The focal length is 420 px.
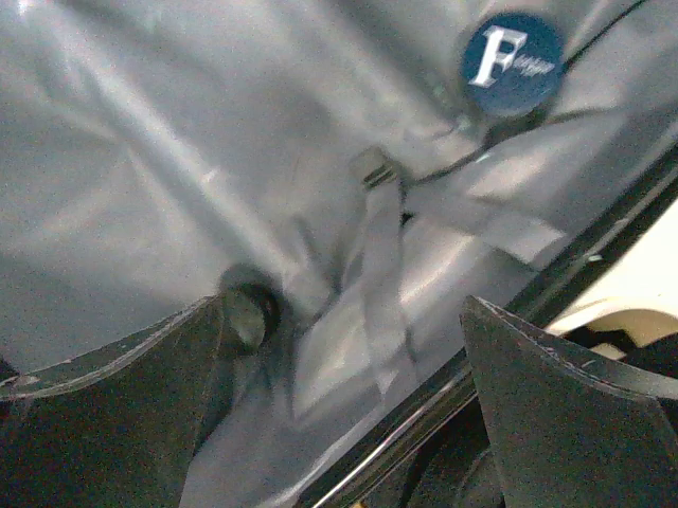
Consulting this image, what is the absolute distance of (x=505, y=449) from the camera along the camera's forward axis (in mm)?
110

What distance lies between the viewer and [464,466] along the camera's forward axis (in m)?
0.20

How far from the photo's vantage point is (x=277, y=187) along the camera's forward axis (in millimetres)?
289

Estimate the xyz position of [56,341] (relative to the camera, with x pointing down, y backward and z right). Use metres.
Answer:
(0.060, -0.290, -0.204)

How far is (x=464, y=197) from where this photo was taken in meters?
0.25

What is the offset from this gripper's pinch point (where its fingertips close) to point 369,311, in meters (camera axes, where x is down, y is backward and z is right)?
(0.017, -0.105, 0.017)

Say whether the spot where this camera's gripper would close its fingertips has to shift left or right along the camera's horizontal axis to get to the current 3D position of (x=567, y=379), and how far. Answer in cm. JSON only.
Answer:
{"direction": "right", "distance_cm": 4.4}

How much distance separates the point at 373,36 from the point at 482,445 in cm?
26.1

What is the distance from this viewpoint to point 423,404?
0.669 ft

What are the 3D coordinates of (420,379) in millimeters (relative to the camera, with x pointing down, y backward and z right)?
(66, -221, 41)

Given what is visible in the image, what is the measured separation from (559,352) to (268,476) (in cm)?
19.6

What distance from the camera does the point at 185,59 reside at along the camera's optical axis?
288mm

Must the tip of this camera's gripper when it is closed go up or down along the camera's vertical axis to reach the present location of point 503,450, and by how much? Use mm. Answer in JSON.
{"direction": "down", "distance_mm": 36}

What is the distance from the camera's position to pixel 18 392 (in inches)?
2.57

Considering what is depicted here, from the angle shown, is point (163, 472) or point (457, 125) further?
point (457, 125)

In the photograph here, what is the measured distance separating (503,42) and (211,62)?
198 mm

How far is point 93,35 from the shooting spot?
0.28 meters

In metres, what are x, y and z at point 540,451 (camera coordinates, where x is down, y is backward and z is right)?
(0.043, -0.090, 0.043)

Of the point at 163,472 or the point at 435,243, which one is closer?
the point at 163,472

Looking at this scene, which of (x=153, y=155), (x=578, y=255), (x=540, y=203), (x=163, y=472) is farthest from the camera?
(x=153, y=155)

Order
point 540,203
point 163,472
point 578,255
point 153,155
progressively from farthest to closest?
point 153,155 → point 540,203 → point 578,255 → point 163,472

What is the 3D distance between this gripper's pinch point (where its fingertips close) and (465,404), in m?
0.10

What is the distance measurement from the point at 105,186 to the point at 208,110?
0.09m

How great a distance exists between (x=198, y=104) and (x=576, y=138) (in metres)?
0.25

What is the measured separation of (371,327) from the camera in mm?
252

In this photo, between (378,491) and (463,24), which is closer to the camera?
(378,491)

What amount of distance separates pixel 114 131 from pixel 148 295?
118 millimetres
